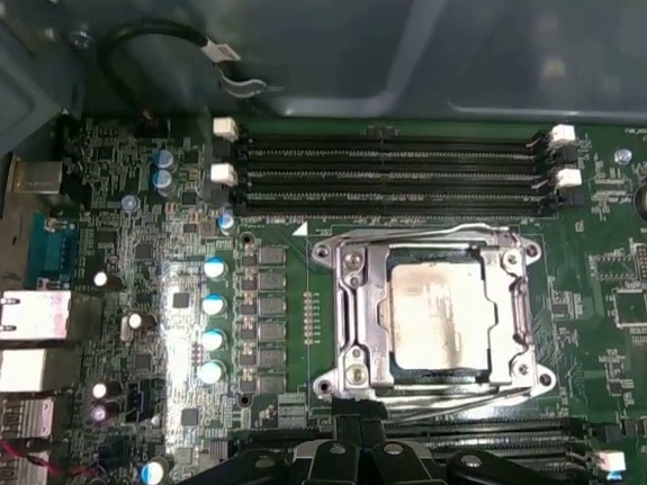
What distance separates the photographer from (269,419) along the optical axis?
0.590ft

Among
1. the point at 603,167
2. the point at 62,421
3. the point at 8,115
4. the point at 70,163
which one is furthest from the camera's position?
the point at 603,167

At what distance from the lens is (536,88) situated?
0.625 ft

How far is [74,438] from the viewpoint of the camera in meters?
0.173

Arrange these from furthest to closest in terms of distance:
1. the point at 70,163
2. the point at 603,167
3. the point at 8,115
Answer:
the point at 603,167 > the point at 70,163 > the point at 8,115

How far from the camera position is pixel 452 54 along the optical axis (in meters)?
0.168

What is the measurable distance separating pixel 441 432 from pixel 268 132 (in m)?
0.151

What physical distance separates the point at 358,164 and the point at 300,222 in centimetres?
3.7

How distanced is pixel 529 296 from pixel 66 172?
201 mm

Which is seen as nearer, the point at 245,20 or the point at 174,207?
the point at 245,20

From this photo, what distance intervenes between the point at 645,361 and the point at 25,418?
255 mm

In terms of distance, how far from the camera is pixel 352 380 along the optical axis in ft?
0.592

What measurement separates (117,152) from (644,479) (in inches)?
10.59

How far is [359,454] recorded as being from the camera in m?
0.109

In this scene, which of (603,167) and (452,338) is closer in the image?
(452,338)

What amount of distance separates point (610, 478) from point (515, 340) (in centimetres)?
6.1

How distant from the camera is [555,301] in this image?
0.198m

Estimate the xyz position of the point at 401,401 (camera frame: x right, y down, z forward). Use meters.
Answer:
(0.032, 0.066, 0.183)

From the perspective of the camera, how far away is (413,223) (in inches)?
7.89

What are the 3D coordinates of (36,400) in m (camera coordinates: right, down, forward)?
(-0.105, 0.057, 0.161)

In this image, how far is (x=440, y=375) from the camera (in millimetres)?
187

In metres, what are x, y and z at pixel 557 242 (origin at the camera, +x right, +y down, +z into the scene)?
(0.109, 0.000, 0.204)
